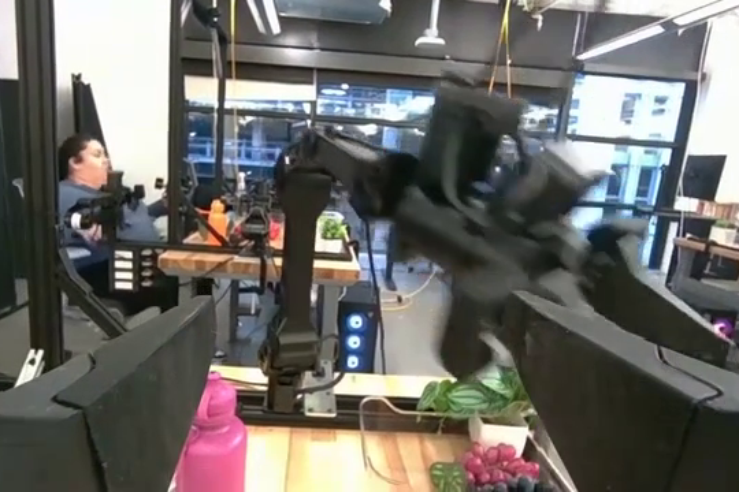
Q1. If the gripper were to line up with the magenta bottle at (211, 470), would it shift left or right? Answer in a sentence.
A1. Horizontally, the magenta bottle at (211, 470) is offset from the gripper to the left.

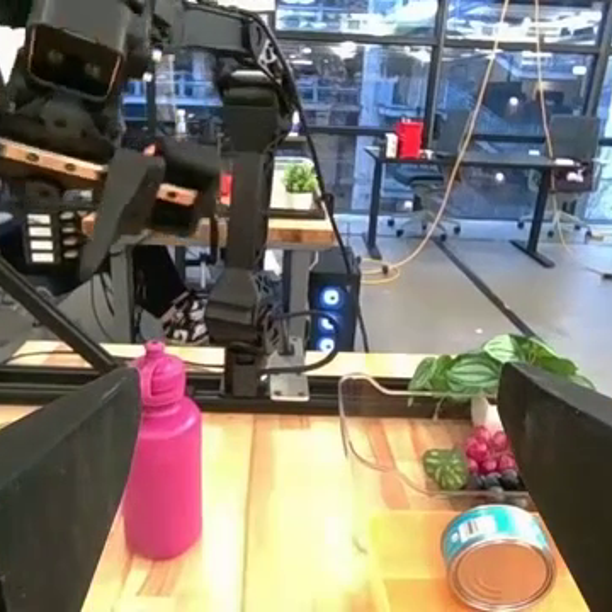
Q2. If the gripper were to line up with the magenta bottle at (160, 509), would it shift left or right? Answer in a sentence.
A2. Horizontally, the magenta bottle at (160, 509) is offset from the gripper to the left.

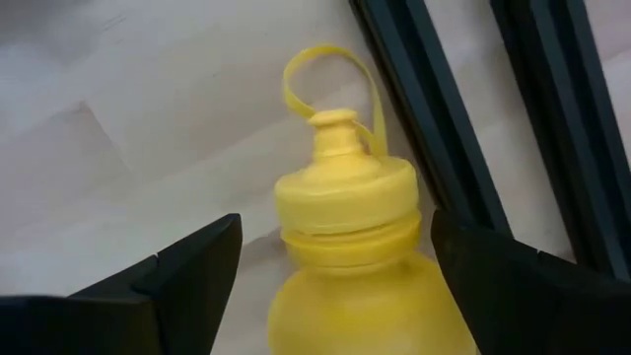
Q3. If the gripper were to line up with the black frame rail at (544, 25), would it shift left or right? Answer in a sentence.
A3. Horizontally, the black frame rail at (544, 25) is offset from the gripper to the right.

